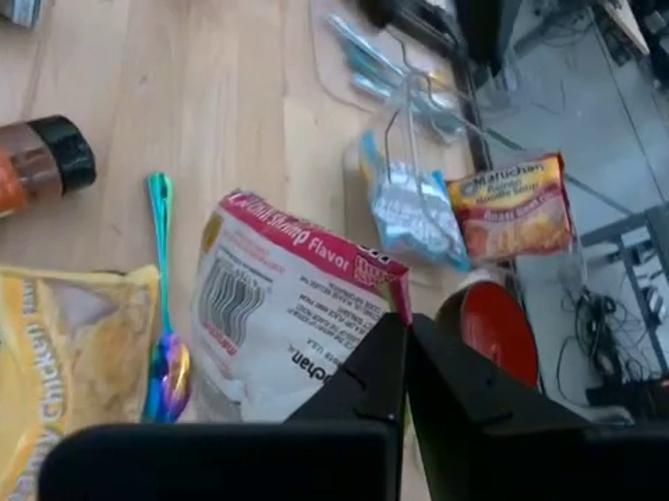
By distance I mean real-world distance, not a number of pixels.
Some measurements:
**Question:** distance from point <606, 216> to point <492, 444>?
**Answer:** 388.8 cm

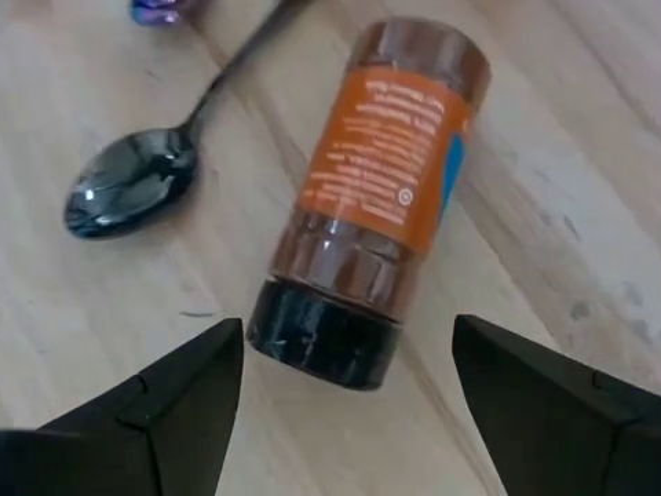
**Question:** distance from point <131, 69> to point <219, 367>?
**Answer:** 14.9 cm

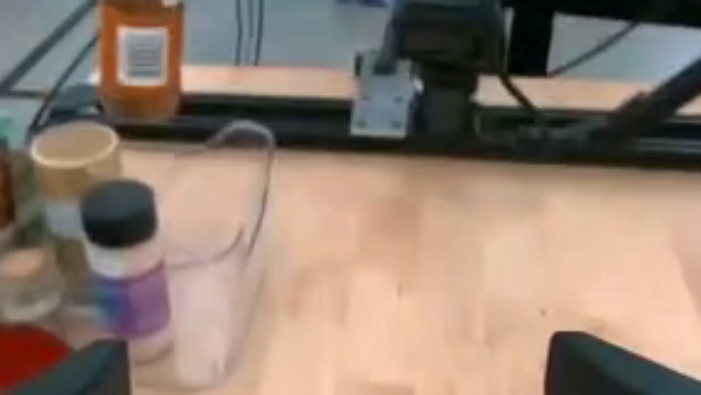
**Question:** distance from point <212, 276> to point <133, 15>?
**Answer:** 19.0 cm

